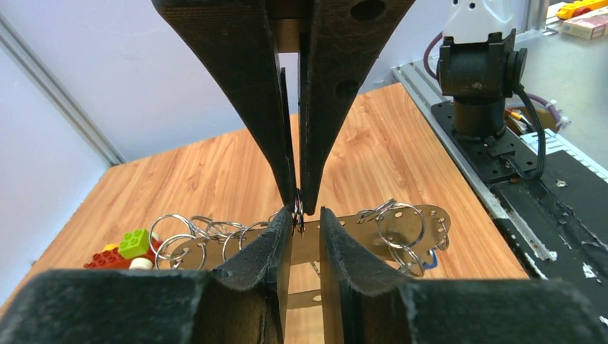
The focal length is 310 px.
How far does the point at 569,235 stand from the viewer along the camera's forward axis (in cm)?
29.9

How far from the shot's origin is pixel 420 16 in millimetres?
641

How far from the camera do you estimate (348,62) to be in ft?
0.28

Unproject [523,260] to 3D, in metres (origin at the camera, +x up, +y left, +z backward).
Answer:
(-0.083, -0.208, -0.298)

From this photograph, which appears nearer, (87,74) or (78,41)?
(78,41)

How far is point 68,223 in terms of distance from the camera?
601 mm

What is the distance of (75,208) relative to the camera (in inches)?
26.19

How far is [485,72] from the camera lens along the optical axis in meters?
0.34

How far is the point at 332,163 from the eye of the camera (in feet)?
1.64

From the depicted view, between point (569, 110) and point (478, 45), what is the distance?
0.20m

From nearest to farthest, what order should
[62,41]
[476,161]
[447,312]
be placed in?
[447,312], [476,161], [62,41]

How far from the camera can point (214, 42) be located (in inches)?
2.83

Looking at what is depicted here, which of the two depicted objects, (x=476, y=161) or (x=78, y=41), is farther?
(x=78, y=41)

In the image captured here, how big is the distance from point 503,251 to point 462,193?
3.45 inches

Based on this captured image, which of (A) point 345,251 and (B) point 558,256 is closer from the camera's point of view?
(A) point 345,251

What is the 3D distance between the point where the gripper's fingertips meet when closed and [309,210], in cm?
0.4

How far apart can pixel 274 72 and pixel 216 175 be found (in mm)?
516

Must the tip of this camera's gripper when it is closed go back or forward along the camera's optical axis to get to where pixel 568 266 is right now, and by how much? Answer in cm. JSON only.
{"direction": "forward", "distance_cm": 13.0}

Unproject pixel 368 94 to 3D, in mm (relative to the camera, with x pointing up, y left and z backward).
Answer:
(167, -121, -640)

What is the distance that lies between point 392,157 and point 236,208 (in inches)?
9.93

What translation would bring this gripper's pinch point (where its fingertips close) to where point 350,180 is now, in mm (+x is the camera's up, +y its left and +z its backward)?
(9, -61, -305)

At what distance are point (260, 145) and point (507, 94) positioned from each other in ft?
1.21

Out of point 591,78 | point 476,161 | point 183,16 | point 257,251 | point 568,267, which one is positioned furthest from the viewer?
point 591,78

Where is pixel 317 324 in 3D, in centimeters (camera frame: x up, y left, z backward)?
(-14.9, -0.8, -30.8)

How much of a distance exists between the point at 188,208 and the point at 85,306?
0.52 meters

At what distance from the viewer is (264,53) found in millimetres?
78

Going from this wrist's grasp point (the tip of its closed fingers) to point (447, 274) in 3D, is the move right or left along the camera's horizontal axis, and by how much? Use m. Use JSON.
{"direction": "right", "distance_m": 0.138}
